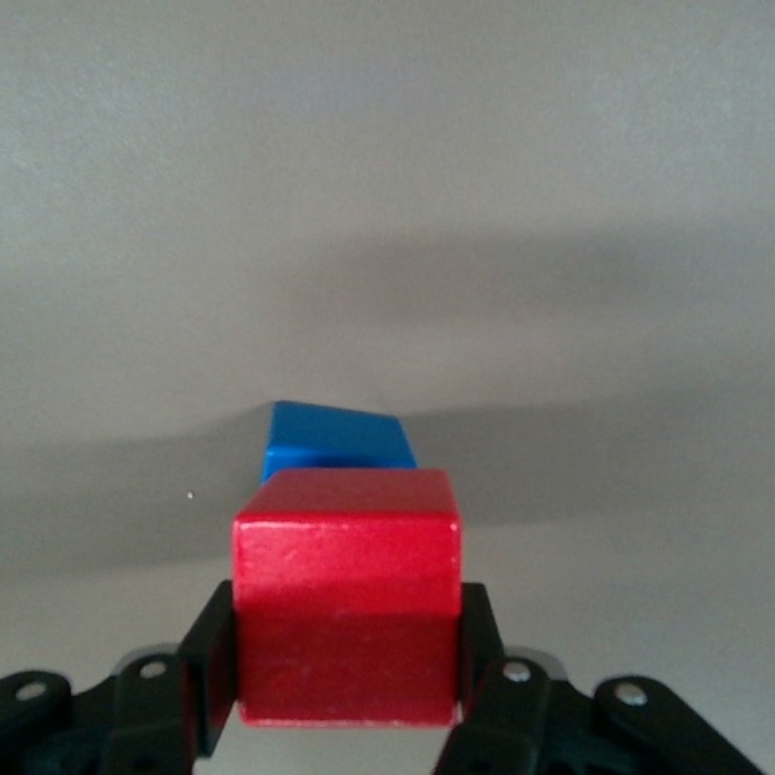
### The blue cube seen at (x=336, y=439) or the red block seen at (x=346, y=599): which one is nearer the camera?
In the depth comparison of the blue cube seen at (x=336, y=439) and the red block seen at (x=346, y=599), the closer one is the red block.

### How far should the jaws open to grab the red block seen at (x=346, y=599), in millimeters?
The width across the red block seen at (x=346, y=599) works out to 51 mm.

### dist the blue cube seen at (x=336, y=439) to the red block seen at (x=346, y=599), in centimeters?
As the crow flies, the blue cube seen at (x=336, y=439) to the red block seen at (x=346, y=599) is 8.1 cm.

